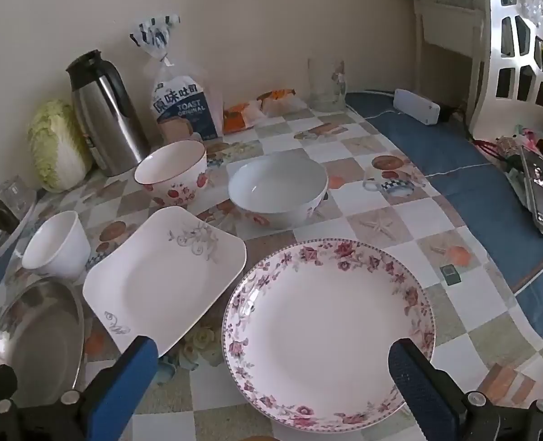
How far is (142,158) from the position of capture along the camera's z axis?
555mm

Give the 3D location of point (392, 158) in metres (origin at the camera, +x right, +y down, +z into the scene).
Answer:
(0.195, -0.106, 0.416)

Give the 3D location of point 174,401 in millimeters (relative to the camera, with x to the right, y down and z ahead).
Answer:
(-89, 160, 199)

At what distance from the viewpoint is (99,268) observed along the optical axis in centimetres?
29.5

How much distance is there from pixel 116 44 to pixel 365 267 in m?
0.659

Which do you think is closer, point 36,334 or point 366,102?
point 36,334

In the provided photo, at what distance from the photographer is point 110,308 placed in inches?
10.47

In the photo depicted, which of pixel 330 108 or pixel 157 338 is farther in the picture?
pixel 330 108

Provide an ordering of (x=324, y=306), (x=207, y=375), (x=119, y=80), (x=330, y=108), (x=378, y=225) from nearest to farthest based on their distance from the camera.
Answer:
(x=207, y=375)
(x=324, y=306)
(x=378, y=225)
(x=119, y=80)
(x=330, y=108)

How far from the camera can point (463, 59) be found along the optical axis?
0.569m

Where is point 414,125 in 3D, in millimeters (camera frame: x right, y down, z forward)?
(294, -207, 501)

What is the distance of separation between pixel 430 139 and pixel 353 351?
1.425 feet

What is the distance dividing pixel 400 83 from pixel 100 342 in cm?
85.3

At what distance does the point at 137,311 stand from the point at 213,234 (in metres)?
0.125

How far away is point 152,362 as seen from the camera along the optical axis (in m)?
0.089

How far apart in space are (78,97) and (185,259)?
42.9cm

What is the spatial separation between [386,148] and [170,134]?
1.362 feet

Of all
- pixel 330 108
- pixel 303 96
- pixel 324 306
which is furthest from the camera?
pixel 303 96

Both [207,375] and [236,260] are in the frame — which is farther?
[236,260]

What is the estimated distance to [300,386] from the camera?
0.196 m

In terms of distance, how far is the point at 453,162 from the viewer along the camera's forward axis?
39.8 cm

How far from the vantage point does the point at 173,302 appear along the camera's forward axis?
27.4 cm

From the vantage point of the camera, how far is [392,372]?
0.090 m
